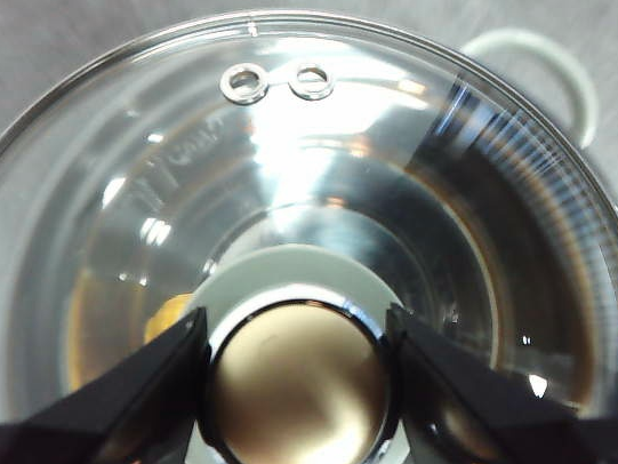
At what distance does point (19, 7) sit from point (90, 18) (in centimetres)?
4.8

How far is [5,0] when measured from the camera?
344 millimetres

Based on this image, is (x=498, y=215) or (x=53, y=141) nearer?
(x=53, y=141)

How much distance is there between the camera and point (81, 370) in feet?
0.597

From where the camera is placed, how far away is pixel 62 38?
34.3 centimetres

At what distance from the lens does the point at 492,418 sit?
8.0 cm

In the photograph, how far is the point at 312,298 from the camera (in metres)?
0.109

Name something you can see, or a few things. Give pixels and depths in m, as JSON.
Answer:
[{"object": "corn", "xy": [165, 314], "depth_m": 0.203}]

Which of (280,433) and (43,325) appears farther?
(43,325)

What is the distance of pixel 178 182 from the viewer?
19.4 centimetres

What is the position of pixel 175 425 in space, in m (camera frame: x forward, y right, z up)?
(0.103, -0.026, -0.038)

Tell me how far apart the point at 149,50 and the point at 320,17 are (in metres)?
0.059

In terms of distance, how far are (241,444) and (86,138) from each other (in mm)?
119

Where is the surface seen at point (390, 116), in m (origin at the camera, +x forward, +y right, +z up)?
(0.193, 0.030, 0.043)

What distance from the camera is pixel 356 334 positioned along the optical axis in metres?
0.108

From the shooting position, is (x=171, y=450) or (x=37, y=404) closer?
(x=171, y=450)

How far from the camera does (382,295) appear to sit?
0.129 metres

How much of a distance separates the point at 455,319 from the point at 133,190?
140 mm
